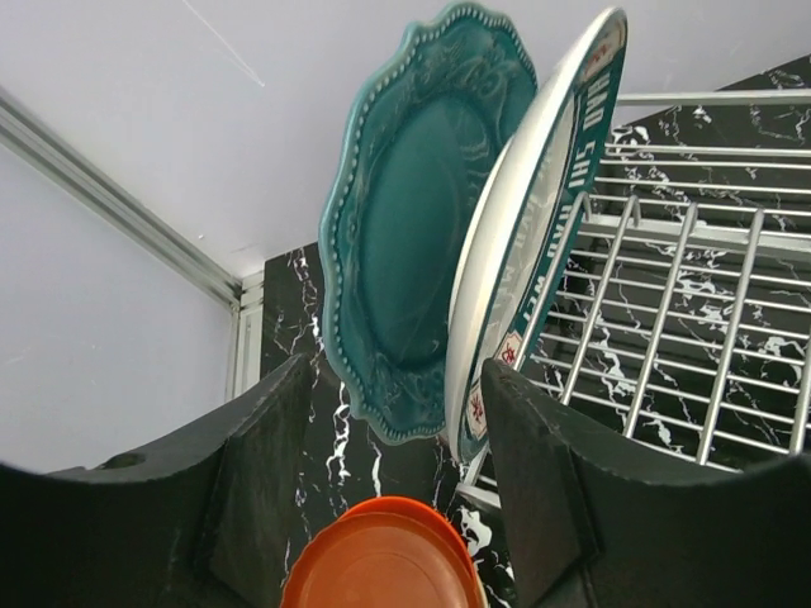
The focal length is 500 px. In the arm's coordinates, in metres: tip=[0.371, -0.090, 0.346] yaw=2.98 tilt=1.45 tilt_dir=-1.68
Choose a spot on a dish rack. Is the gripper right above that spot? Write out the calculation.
Dish rack: at (674, 341)
Where the gripper would land: (466, 442)
Gap right in the image ≈ 0.135 m
Gap up in the image ≈ 0.156 m
Image right, in the arm's axes = (cos(yaw), sin(yaw)) = (cos(2.98), sin(2.98)) = (-0.987, 0.161)
Image up, in the arm's axes = (-sin(yaw), cos(yaw)) = (-0.161, -0.987)
Move = gap right * image right + gap up * image up = 0.135 * (-0.987, 0.161) + 0.156 * (-0.161, -0.987) = (-0.158, -0.132) m
Target = tip + move = (0.371, -0.090) + (-0.158, -0.132) = (0.213, -0.222) m
Length of the move = sqrt((-0.158)^2 + (-0.132)^2) = 0.206 m
Lined up (within 0.02 m)? 0.206 >= 0.02, so no
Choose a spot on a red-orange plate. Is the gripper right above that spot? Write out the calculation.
Red-orange plate: at (387, 560)
Where the gripper would land: (466, 442)
Gap right in the image ≈ -0.137 m
Gap up in the image ≈ -0.018 m
Image right, in the arm's axes = (cos(yaw), sin(yaw)) = (cos(2.98), sin(2.98)) = (-0.987, 0.161)
Image up, in the arm's axes = (-sin(yaw), cos(yaw)) = (-0.161, -0.987)
Move = gap right * image right + gap up * image up = -0.137 * (-0.987, 0.161) + (-0.018) * (-0.161, -0.987) = (0.138, -0.004) m
Target = tip + move = (0.371, -0.090) + (0.138, -0.004) = (0.509, -0.094) m
Length of the move = sqrt(0.138^2 + (-0.004)^2) = 0.138 m
Lined up (within 0.02 m)? 0.138 >= 0.02, so no
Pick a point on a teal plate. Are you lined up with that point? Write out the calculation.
Teal plate: at (432, 120)
Where the gripper would land: (466, 442)
Gap right in the image ≈ 0.012 m (measured parallel to the ground, though from here the point appears left of the landing spot)
Gap up in the image ≈ 0.120 m
Image right, in the arm's axes = (cos(yaw), sin(yaw)) = (cos(2.98), sin(2.98)) = (-0.987, 0.161)
Image up, in the arm's axes = (-sin(yaw), cos(yaw)) = (-0.161, -0.987)
Move = gap right * image right + gap up * image up = 0.012 * (-0.987, 0.161) + 0.120 * (-0.161, -0.987) = (-0.031, -0.117) m
Target = tip + move = (0.371, -0.090) + (-0.031, -0.117) = (0.340, -0.207) m
Length of the move = sqrt((-0.031)^2 + (-0.117)^2) = 0.121 m
Lined up (within 0.02 m)? 0.121 >= 0.02, so no
